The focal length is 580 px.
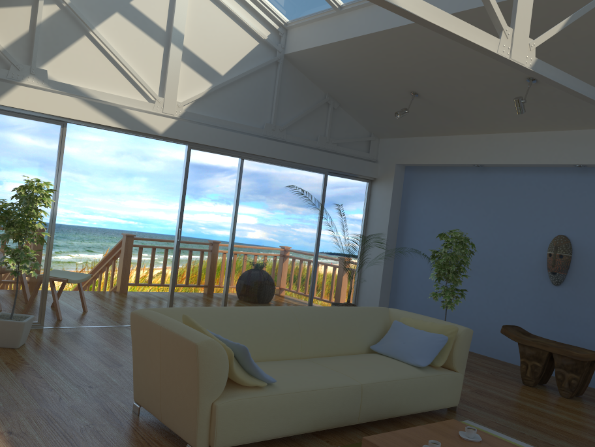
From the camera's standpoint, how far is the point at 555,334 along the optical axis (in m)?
6.16

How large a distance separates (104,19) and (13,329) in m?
3.04

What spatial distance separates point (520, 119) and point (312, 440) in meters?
4.26

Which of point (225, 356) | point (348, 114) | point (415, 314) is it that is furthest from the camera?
point (348, 114)

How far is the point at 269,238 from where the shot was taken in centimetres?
704

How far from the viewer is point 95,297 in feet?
24.3

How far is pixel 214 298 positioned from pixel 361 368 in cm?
300

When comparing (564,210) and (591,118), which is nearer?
(591,118)

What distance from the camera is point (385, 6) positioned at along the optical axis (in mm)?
2385

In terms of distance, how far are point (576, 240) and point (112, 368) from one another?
471 centimetres

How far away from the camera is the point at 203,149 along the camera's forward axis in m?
6.35

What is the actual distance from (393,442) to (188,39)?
472cm

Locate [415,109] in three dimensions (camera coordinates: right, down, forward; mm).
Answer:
(1403, -1351, 6890)

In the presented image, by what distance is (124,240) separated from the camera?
7973 mm

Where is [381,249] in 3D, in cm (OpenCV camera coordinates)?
(113, 36, 787)

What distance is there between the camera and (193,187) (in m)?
6.33

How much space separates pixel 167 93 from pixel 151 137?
0.50 m

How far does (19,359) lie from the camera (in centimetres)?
438

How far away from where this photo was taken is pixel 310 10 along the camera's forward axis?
6420 mm

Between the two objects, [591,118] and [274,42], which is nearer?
[591,118]

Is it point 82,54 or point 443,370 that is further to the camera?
point 82,54

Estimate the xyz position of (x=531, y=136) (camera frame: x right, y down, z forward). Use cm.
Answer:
(254, -95, 634)

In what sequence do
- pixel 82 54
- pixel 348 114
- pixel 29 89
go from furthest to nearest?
pixel 348 114
pixel 82 54
pixel 29 89
